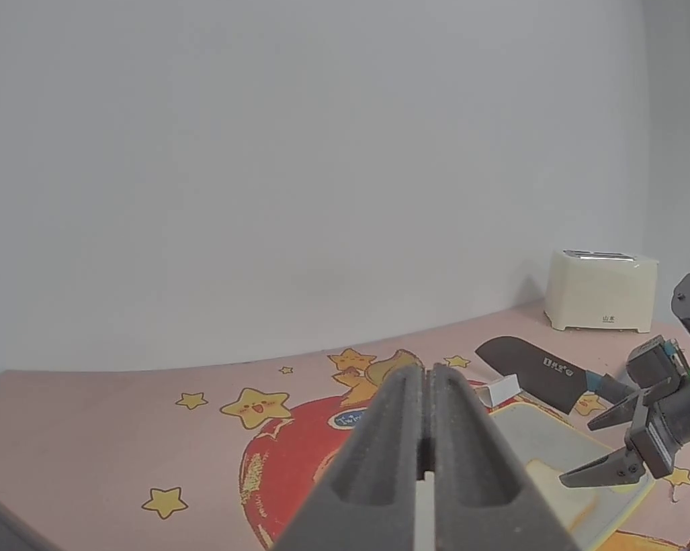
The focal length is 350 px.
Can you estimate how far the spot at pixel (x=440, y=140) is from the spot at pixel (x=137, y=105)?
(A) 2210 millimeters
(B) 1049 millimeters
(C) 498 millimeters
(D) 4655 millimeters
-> (C) 498 millimeters
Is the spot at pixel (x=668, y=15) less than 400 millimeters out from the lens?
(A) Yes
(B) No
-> (B) No
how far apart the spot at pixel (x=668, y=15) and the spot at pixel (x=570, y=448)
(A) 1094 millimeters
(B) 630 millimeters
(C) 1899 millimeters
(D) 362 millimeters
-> (C) 1899 millimeters
